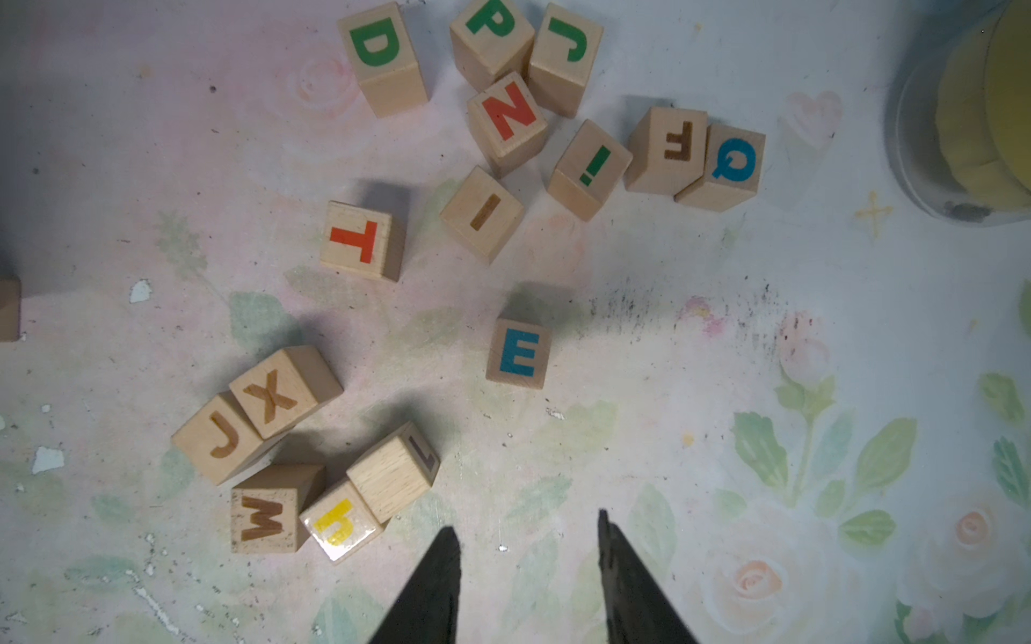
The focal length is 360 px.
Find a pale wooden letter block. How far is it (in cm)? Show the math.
Position in the image: (596, 159)
Opposite edges: (563, 154), (614, 188)
Size in pixels = √((614 - 563)² + (188 - 154)²) = 61 px
Physical size ≈ 2.9 cm
Depth = focal length · physical size / size in pixels = 360 · 2.9 / 61 = 17.1 cm
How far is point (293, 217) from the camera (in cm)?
19.6
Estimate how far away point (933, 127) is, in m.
0.202
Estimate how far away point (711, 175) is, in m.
0.183
